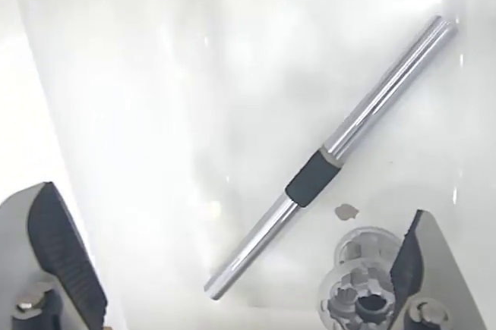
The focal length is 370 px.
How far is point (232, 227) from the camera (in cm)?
25.1
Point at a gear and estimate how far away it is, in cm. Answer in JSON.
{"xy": [361, 304], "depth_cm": 18.8}
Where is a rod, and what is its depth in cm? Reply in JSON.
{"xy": [337, 151], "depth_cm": 19.8}
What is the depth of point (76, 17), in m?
0.18
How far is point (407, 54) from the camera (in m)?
0.18
